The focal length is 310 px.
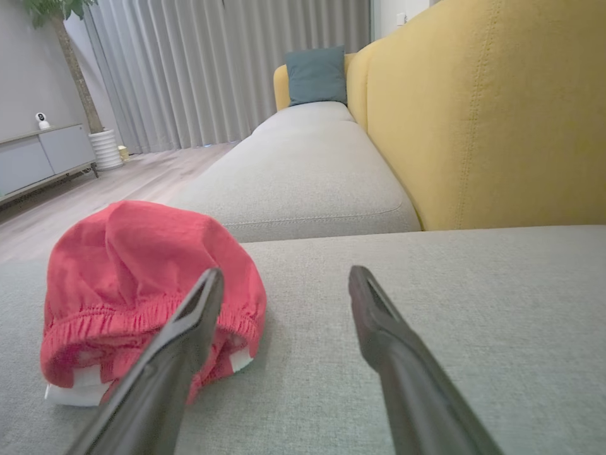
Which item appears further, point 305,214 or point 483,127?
point 305,214

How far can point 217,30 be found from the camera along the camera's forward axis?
10.702ft

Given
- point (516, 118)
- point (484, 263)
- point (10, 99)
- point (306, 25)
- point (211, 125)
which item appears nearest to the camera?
point (484, 263)

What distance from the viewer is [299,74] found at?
2522 millimetres

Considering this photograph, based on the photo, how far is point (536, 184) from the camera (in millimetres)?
452

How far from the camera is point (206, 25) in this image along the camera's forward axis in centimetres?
325.2

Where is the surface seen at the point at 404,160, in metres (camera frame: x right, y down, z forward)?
(0.228, -0.150, 0.732)

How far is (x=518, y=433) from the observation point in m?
0.156

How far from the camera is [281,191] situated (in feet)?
2.080

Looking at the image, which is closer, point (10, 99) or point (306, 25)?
point (10, 99)

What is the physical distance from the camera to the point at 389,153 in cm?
92.1

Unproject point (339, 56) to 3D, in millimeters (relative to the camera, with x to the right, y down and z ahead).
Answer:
(282, -1329, 2547)

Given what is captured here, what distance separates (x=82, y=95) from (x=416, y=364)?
12.214 ft

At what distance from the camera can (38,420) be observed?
0.596 ft

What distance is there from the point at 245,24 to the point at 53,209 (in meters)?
2.536

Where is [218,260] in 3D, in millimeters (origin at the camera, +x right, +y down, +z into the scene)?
(-58, 22, 208)

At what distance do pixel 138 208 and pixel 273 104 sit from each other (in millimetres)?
3608

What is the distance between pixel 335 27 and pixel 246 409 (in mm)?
3724

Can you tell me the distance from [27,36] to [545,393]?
388.3 centimetres

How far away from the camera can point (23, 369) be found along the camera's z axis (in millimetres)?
224

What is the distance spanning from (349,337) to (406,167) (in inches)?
22.56

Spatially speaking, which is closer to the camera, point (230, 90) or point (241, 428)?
point (241, 428)

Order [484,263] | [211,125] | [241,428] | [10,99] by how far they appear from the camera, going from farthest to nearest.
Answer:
[211,125] > [10,99] > [484,263] > [241,428]
